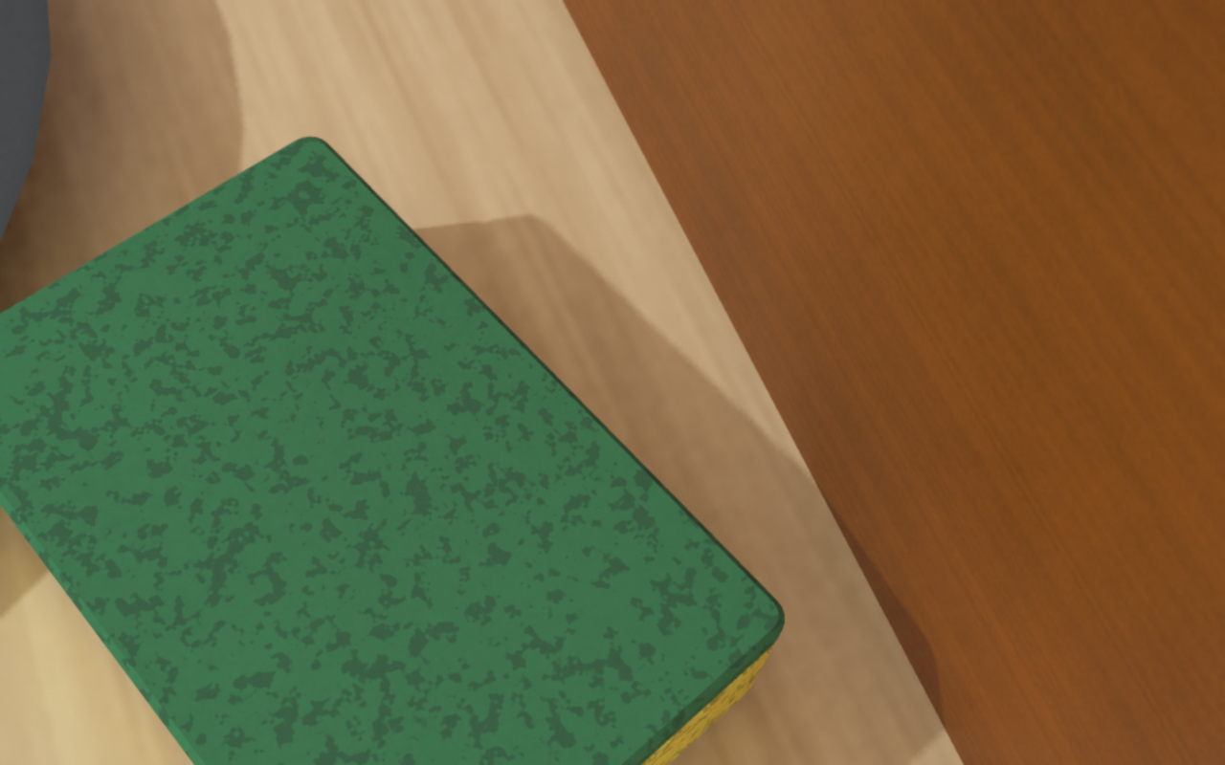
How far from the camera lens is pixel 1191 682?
0.134m

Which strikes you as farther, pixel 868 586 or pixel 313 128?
pixel 313 128

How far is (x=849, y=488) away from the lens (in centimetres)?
20.0

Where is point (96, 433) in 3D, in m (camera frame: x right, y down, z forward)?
(-0.068, 0.007, 0.177)

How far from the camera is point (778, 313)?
20.6cm

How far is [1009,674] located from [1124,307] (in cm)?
6.3

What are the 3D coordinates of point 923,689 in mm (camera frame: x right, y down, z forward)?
(46, 45, 197)

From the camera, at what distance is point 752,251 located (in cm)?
20.8

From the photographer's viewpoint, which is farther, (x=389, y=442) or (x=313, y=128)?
(x=313, y=128)

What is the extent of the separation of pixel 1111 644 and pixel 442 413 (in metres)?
0.089

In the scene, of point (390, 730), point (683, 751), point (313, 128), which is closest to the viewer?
point (390, 730)

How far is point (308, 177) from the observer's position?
200mm

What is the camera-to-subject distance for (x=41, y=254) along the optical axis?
0.731ft

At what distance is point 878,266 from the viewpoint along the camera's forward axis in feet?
0.558

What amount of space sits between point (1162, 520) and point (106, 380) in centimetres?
13.3

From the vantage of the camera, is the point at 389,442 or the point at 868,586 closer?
the point at 389,442

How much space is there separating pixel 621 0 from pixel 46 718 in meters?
0.145

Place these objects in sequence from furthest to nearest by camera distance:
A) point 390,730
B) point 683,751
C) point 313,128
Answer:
point 313,128 > point 683,751 > point 390,730

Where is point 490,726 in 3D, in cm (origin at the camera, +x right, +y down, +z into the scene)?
(-1.5, 4.2, 16.1)

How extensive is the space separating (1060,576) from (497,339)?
82 mm

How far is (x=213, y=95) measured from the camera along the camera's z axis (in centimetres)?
24.2

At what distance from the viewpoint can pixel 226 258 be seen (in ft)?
0.629

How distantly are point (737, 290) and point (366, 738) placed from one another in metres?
0.097
